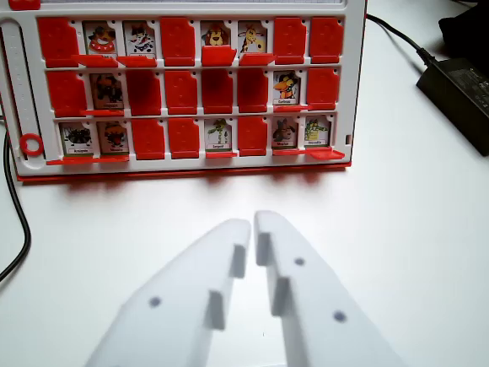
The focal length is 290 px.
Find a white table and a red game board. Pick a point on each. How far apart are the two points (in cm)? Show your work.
White table: pixel (421, 253), depth ≈ 24.8 cm
Red game board: pixel (185, 84), depth ≈ 25.0 cm
Offset across the image ≈ 24.7 cm
Depth offset = 25.0 - 24.8 = 0.2 cm
Total distance = √(offset across the image² + depth offset²) = √(24.7² + 0.2²) = 24.7 cm
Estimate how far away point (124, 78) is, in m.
0.246
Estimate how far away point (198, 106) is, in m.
0.257
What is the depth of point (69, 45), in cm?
23.3
